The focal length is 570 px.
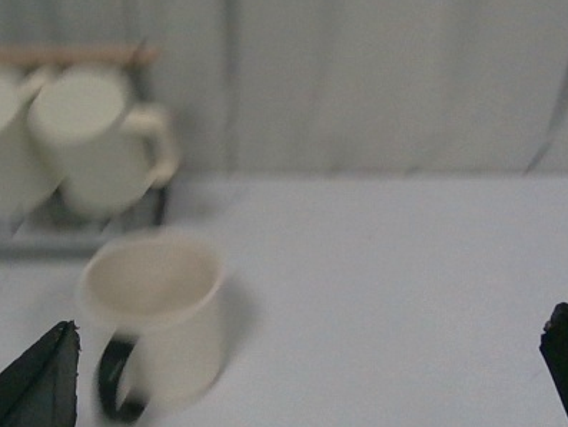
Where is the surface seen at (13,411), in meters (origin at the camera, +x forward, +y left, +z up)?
(0.074, 0.036, -0.027)

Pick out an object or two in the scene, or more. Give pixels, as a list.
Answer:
- cup (152, 313)

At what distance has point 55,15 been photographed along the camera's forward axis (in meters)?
0.508

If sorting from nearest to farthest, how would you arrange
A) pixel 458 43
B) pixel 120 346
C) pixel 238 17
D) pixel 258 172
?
pixel 120 346, pixel 238 17, pixel 458 43, pixel 258 172

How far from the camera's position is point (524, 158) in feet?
2.126

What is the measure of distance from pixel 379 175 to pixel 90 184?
0.338 metres

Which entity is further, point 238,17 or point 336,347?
point 238,17

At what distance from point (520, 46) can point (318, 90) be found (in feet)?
0.632

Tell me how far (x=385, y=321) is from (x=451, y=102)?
0.821 ft

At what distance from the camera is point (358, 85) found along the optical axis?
56.8 cm

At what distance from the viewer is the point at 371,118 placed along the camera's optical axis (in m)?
0.598

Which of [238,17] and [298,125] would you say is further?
[298,125]

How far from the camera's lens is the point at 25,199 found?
0.468m

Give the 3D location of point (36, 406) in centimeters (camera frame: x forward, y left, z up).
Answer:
(8.0, 3.6, -2.8)

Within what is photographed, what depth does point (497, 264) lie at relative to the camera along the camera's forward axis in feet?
1.755

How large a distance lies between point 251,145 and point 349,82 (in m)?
0.124

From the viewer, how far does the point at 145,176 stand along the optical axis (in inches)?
18.74

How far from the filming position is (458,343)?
1.483 ft
